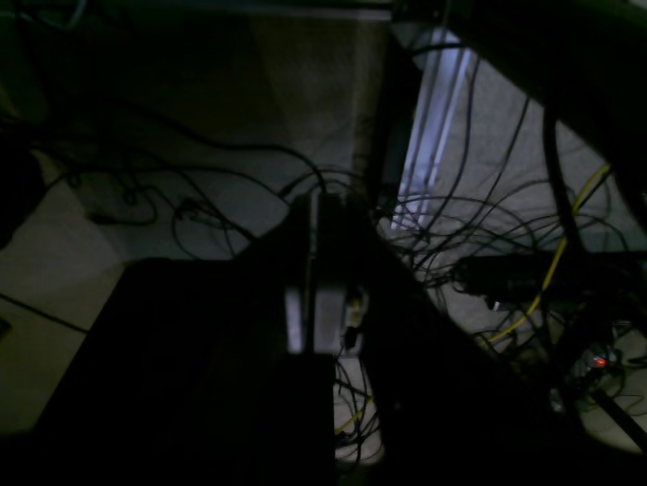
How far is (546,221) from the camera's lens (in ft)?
2.539

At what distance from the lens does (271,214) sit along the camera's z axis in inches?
29.41

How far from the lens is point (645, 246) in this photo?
819mm

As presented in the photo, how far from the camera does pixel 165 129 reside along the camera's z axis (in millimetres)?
645

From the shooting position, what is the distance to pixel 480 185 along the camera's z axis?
0.719 m

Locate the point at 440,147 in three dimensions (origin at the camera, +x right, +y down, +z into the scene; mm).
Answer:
(197, -161, 621)

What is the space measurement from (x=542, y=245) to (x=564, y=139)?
244mm

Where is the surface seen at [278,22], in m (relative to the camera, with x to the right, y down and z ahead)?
(-0.067, -0.325, 0.542)

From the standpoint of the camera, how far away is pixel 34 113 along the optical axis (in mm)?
632

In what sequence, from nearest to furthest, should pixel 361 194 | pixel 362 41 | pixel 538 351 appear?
pixel 362 41 → pixel 361 194 → pixel 538 351

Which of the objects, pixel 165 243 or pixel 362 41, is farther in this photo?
pixel 165 243

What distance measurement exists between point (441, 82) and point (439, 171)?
0.598 ft

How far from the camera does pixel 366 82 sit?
0.591 meters

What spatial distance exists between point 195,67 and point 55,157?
0.341m

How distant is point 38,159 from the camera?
2.249ft

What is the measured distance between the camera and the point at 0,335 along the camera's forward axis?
0.996m

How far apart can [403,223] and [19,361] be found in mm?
1239

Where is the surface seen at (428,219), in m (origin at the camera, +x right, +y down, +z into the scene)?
(0.221, -0.049, 0.770)

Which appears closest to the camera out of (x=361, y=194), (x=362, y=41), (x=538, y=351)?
(x=362, y=41)

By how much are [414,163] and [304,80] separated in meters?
0.226

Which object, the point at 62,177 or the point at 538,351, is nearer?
the point at 62,177

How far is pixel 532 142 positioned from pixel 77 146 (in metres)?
0.830
